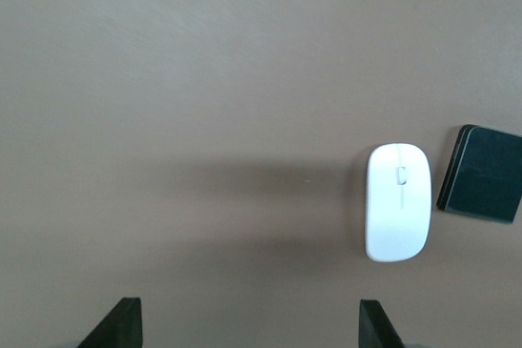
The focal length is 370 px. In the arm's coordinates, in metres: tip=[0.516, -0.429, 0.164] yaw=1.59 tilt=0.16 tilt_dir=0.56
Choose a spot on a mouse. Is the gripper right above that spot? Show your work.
Mouse: pixel (399, 193)
Going straight down, the gripper lands at: (246, 193)
Error right in the picture ≈ 0.134 m
Error up in the picture ≈ 0.000 m
Picture right, in the arm's axes = (cos(yaw), sin(yaw)) = (cos(1.59), sin(1.59)) = (-0.019, 1.000)
Picture up, in the arm's axes = (-sin(yaw), cos(yaw)) = (-1.000, -0.019)
Move = error right × picture right + error up × picture up = 0.134 × (-0.019, 1.000) + 0.000 × (-1.000, -0.019) = (-0.003, 0.134) m
New position = tip + move = (0.516, -0.429) + (-0.003, 0.134) = (0.513, -0.295) m
Distance to move = √((-0.003)² + 0.134²) = 0.134 m
Lined up (within 0.02 m)? 0.134 ≥ 0.02, so no
